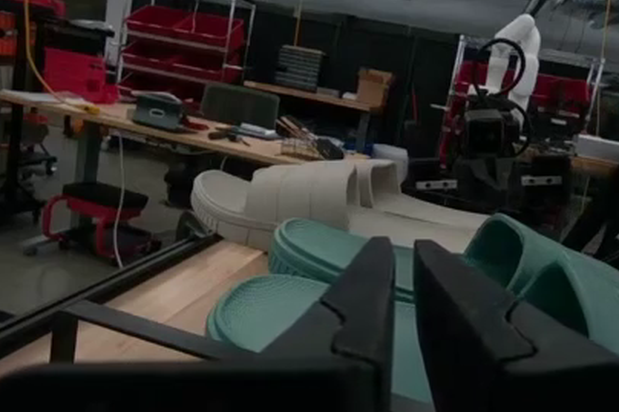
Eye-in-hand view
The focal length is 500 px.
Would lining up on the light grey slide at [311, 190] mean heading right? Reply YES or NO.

NO.

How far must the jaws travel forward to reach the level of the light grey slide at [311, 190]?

9.0 in.

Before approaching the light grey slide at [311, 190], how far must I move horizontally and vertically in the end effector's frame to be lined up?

Left: 1.7 in and down: 2.8 in.

